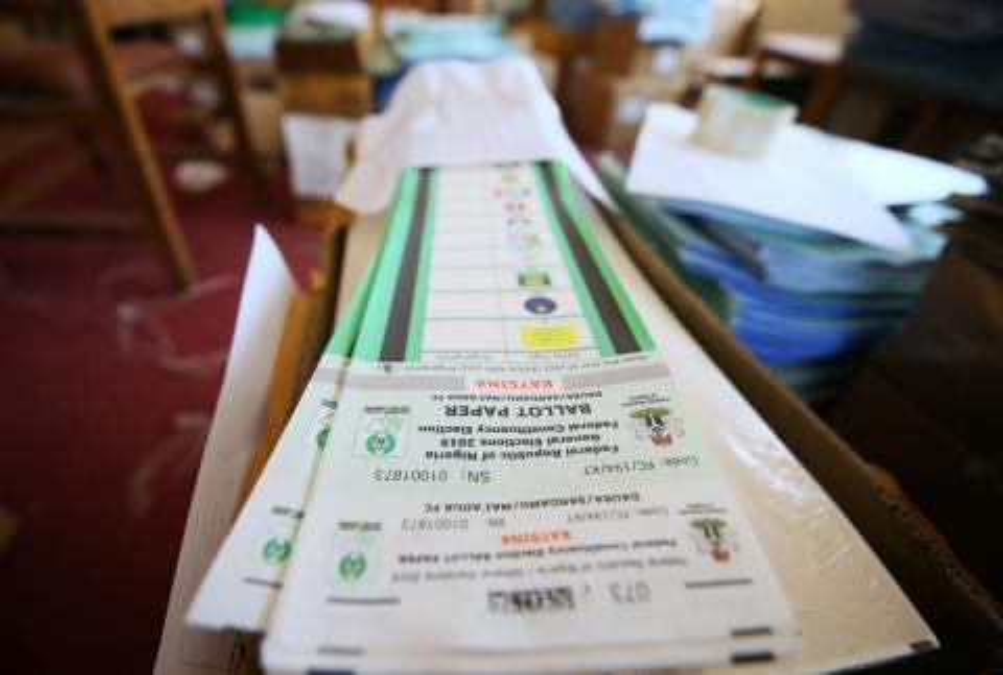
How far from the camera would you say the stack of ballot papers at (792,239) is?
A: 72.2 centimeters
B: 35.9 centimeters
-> B
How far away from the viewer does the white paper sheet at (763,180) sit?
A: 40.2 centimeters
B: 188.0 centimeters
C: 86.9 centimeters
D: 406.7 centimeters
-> A
